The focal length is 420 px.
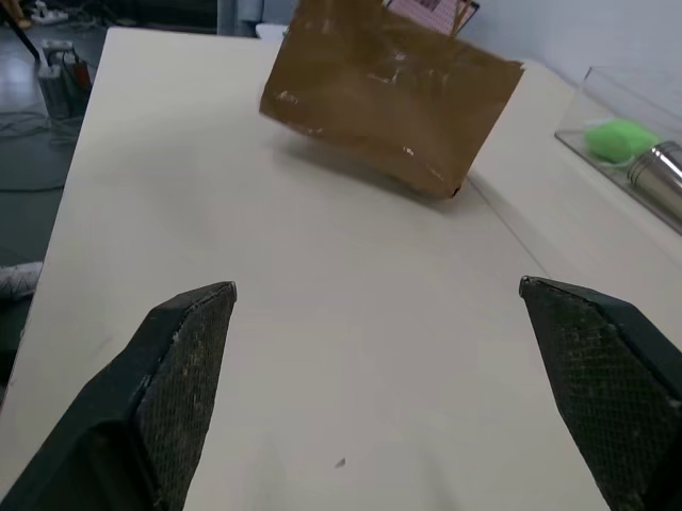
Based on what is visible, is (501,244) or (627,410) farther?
(501,244)

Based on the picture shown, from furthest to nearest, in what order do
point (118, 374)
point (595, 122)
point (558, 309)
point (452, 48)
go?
point (595, 122) > point (452, 48) > point (558, 309) > point (118, 374)

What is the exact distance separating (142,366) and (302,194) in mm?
310

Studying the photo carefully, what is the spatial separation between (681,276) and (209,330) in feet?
1.49

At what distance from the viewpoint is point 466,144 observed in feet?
1.21

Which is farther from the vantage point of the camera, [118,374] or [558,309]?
[558,309]

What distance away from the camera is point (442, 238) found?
35.5 cm

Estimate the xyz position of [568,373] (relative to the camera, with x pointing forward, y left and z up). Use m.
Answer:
(0.082, -0.046, -0.023)

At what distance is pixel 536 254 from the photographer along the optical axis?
363 mm

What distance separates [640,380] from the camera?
6.3 centimetres

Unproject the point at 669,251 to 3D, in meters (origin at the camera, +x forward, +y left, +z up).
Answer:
(0.407, -0.328, 0.003)

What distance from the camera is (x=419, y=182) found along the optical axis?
38.0 cm

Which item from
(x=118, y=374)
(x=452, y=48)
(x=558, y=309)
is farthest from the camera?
(x=452, y=48)

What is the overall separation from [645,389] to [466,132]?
33.5 cm

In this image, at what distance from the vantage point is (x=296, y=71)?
1.211 feet

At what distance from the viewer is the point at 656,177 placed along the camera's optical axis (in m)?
0.46

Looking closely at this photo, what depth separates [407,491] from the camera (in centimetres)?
20.3

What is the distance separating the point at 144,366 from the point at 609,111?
60.7 cm

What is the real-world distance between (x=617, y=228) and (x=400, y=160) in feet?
0.78

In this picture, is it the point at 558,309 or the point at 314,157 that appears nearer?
the point at 558,309

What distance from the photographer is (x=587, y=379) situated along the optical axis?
0.250ft

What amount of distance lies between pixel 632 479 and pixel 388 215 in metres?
0.31

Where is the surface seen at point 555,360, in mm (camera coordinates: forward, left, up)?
(87, -46, -22)
